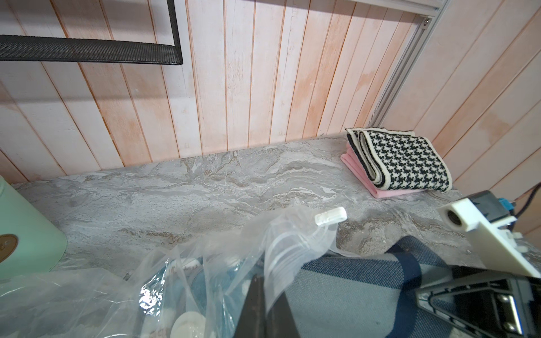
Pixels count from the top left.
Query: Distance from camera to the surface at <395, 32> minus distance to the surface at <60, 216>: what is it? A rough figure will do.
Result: It's 22 centimeters farther away.
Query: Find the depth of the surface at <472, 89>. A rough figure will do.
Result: The depth is 54 centimeters.
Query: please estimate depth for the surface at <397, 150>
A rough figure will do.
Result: That's 51 centimeters.
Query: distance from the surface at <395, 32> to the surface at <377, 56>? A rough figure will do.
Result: Straight line: 7 centimeters.
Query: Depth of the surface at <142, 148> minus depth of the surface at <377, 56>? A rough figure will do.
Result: I'd say -12 centimeters.
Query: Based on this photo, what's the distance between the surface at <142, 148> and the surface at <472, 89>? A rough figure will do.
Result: Best guess: 91 centimeters.
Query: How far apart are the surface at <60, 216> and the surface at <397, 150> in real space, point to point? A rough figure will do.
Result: approx 78 centimeters
